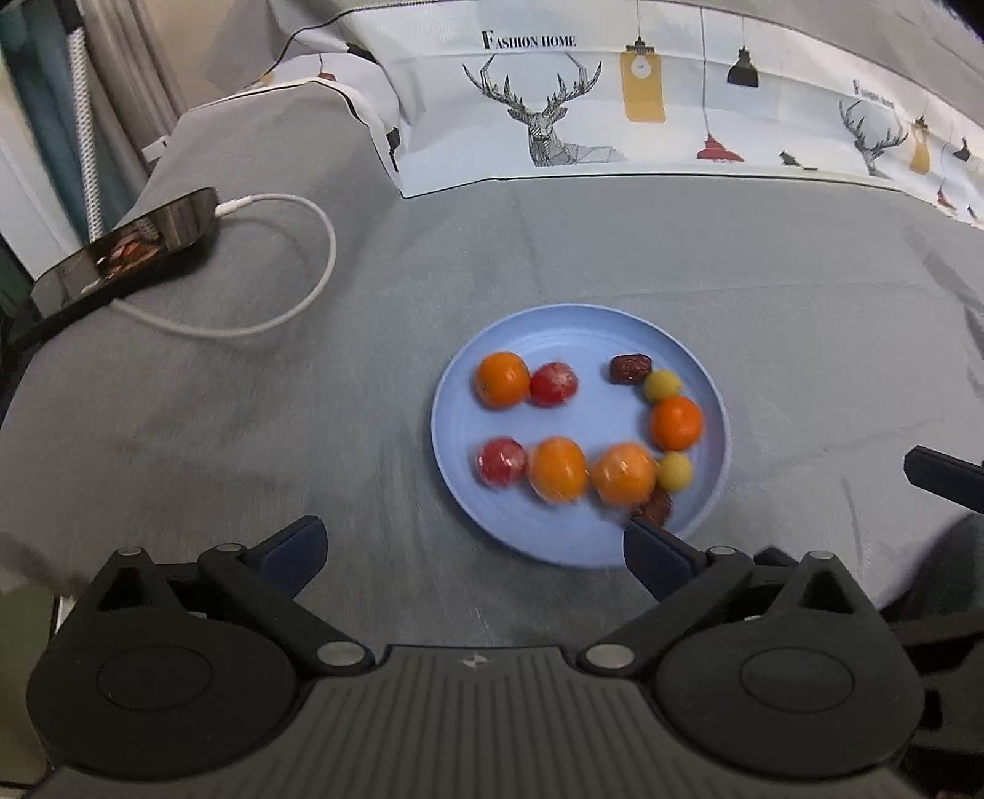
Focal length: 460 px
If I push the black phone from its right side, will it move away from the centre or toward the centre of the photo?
away from the centre
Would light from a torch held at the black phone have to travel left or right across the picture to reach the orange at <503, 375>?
right
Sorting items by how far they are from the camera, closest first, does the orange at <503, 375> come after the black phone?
yes
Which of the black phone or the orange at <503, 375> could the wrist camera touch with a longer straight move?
the orange
